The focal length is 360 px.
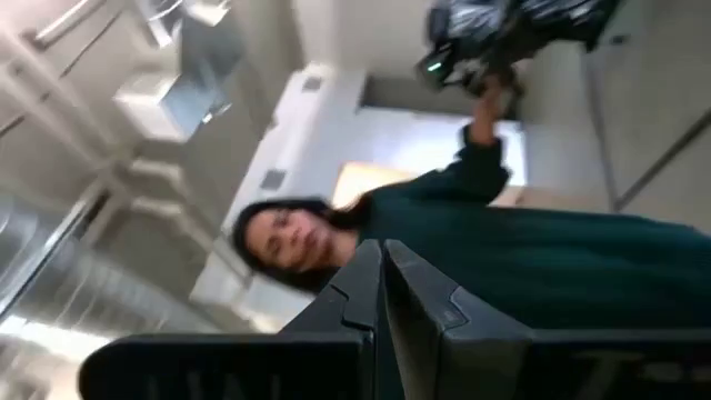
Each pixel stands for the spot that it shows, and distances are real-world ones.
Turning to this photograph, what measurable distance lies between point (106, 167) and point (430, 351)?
2398 mm

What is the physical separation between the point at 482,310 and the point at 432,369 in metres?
0.014

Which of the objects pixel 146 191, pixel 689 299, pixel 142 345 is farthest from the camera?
pixel 146 191

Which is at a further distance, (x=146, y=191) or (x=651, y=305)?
(x=146, y=191)

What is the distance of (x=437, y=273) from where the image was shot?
8.2 centimetres

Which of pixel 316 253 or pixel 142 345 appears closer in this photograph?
pixel 142 345

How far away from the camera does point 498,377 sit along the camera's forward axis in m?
0.044

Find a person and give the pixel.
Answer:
(467, 256)

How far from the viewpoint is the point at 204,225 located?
2643 mm

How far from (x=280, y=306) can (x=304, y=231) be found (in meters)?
2.735

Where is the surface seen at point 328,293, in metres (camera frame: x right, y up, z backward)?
(-0.005, -0.019, -0.071)

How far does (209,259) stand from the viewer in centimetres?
294.3

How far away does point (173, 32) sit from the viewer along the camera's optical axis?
212.0 centimetres

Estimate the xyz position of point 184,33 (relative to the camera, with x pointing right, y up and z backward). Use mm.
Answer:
(-1016, 992, -2155)

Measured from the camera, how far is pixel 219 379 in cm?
3.5

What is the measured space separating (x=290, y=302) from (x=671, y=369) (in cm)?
331.8

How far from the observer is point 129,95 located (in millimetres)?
2075

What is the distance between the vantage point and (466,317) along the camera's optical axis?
0.208 feet
